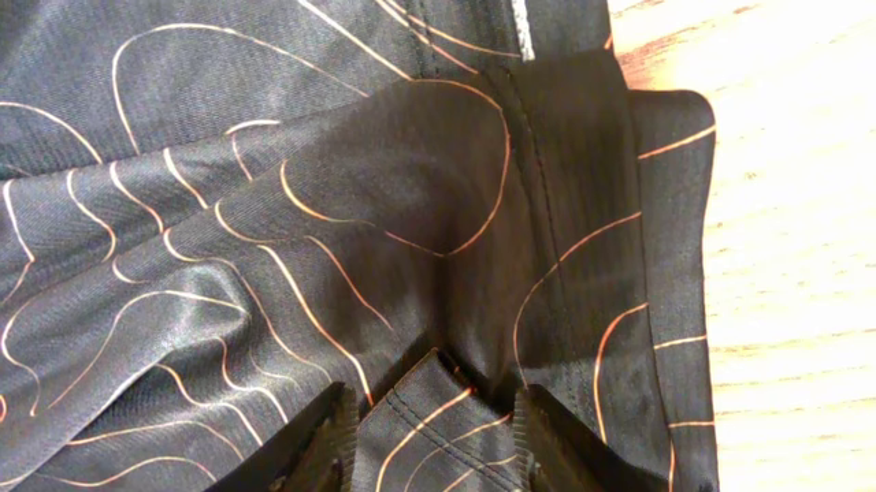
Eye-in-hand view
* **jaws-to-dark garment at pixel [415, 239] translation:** 0 inches left, 1 inch up, 1 inch forward
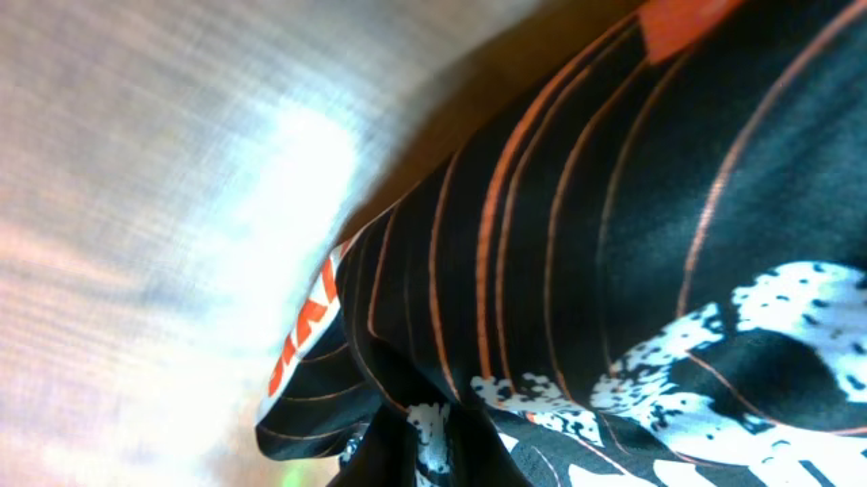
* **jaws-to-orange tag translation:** 2 inches right, 3 inches up, 0 inches forward
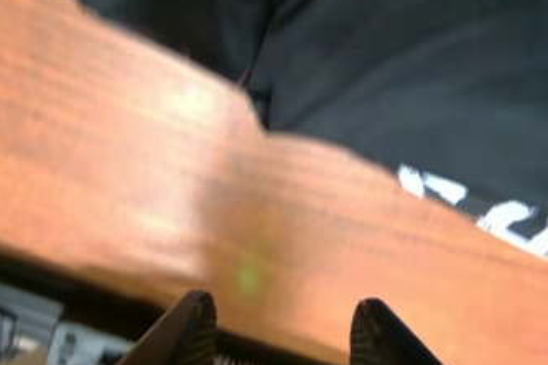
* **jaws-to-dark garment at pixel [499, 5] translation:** 3 inches right, 1 inch up, 4 inches forward
